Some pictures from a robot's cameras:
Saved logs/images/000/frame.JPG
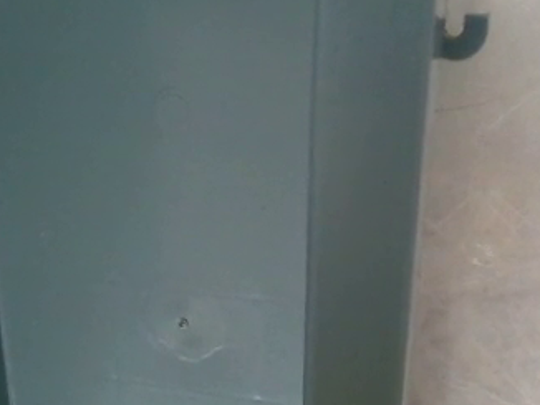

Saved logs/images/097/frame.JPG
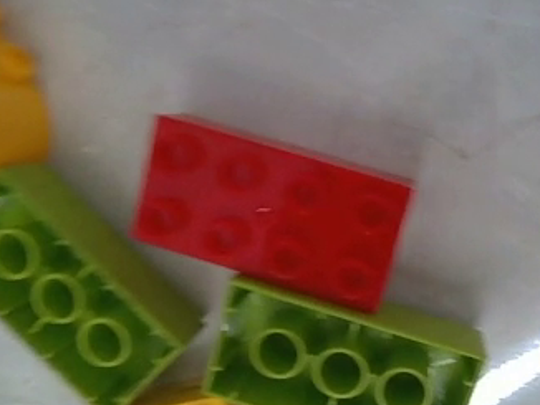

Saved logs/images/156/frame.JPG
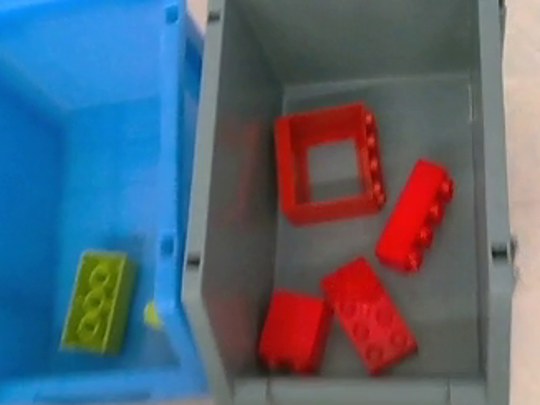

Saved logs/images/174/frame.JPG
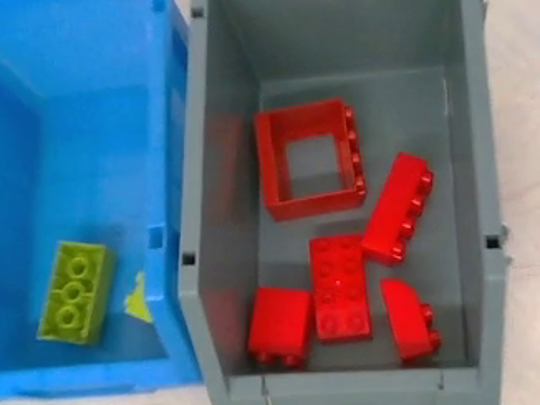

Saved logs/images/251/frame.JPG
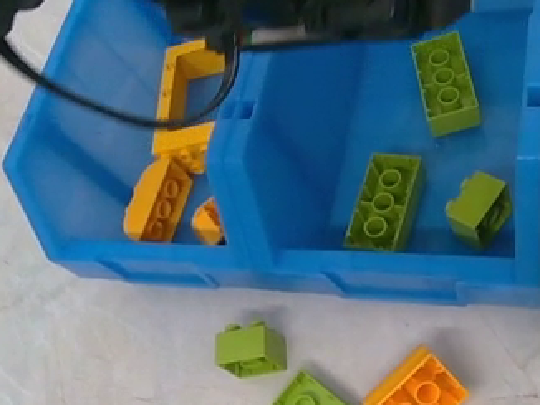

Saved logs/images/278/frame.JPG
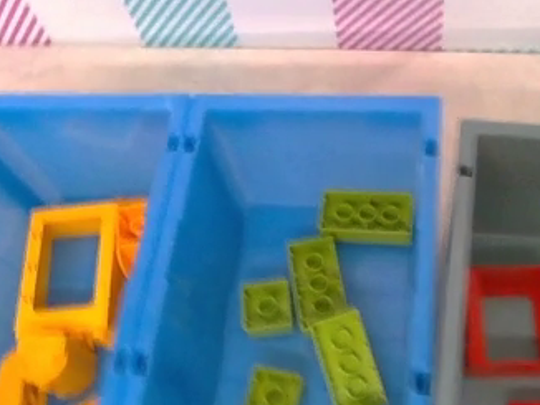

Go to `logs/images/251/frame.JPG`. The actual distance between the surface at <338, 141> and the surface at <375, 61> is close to 7.6cm.
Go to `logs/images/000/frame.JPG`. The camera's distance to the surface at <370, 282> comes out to 6.2cm.
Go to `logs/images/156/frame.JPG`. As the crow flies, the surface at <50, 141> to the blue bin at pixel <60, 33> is 8.7cm.
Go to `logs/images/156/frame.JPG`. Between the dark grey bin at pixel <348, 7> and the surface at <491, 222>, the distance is 16.4cm.
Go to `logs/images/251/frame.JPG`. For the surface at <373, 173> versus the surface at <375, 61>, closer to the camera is the surface at <373, 173>.
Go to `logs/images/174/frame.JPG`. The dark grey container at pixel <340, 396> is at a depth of 33.0cm.
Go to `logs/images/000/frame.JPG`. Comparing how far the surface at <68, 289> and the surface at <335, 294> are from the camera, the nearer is the surface at <335, 294>.
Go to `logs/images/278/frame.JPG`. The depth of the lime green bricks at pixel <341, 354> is 39.4cm.
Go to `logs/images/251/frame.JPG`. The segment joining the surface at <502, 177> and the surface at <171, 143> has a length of 22.2cm.
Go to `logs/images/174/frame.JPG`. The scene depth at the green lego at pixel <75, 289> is 43.0cm.
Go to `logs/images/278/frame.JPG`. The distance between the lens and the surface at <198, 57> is 59.0cm.
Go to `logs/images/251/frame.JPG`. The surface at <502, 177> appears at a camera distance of 38.2cm.
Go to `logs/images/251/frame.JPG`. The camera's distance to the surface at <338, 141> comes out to 42.9cm.
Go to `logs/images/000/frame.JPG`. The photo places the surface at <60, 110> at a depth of 20.2cm.
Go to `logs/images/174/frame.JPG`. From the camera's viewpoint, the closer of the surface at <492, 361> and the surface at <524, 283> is the surface at <492, 361>.
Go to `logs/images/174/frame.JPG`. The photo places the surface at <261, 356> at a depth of 37.4cm.
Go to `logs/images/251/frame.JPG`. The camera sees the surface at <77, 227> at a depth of 43.4cm.
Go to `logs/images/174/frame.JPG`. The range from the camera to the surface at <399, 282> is 36.8cm.
